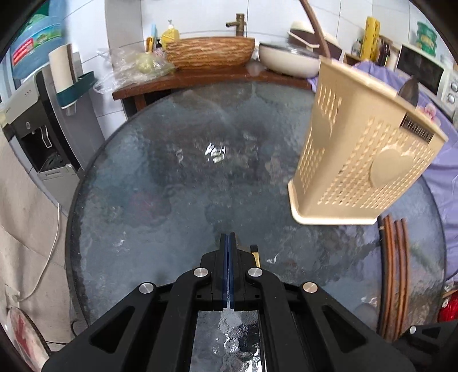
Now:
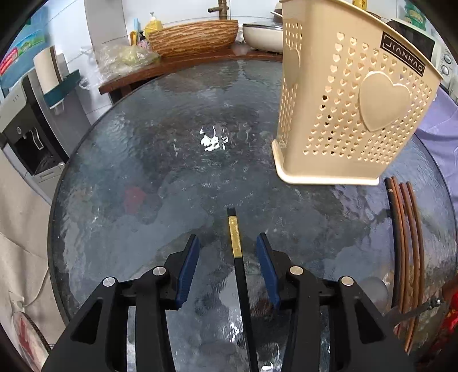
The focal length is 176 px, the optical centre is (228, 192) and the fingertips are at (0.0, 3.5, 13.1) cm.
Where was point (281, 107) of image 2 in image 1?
[303, 157]
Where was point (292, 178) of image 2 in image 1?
[304, 219]
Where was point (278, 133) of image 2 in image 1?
[296, 178]
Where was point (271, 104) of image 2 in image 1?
[281, 128]
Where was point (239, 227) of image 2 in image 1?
[258, 260]
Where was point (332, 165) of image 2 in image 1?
[338, 211]
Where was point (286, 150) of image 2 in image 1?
[303, 199]
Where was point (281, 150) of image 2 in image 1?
[297, 193]
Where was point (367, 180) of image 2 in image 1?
[366, 221]
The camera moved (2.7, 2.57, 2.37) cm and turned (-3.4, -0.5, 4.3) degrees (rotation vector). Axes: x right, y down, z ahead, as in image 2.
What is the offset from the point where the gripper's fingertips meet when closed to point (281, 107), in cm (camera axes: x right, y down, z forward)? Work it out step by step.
In image 1: (303, 157)
Lens distortion: too large to triangulate
Depth ~ 14.3 cm
Right of the camera ~ 4.9 cm
Down from the camera ~ -7.9 cm
From the fingertips = (right, down, depth) - fingertips = (4.9, -7.9, 14.3) - (0.0, 3.5, 13.1) = (4.9, -11.4, 1.2) cm
Is that point where the fingertips would close? no
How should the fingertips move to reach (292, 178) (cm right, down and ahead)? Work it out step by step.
In image 1: (304, 219)
Lens distortion: too large to triangulate
Depth ~ 15.6 cm
Right of the camera ~ 6.0 cm
Down from the camera ~ -1.3 cm
From the fingertips = (right, down, depth) - fingertips = (6.0, -1.3, 15.6) - (0.0, 3.5, 13.1) = (6.0, -4.8, 2.5) cm
Is that point where the fingertips would close? no
